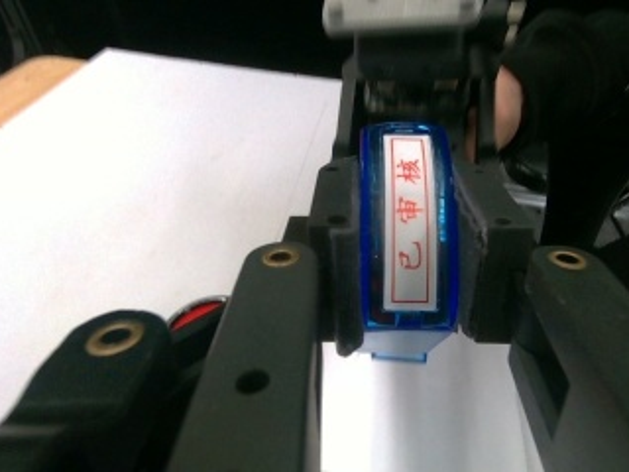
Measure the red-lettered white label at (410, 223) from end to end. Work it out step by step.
Actual size ≈ 4.3 cm
Endpoints: (410, 136), (410, 309)
Size in pixels = 309 − 136 = 173 px
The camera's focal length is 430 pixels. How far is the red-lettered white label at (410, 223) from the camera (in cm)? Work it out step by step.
Distance = focal length × actual size / size in pixels = 430 × 4.3 / 173 = 10.7 cm
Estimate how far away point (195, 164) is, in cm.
40.2
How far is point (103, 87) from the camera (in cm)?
48.7
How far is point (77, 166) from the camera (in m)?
0.384
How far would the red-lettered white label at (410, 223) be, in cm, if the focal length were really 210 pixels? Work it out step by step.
Distance = focal length × actual size / size in pixels = 210 × 4.3 / 173 = 5.2 cm
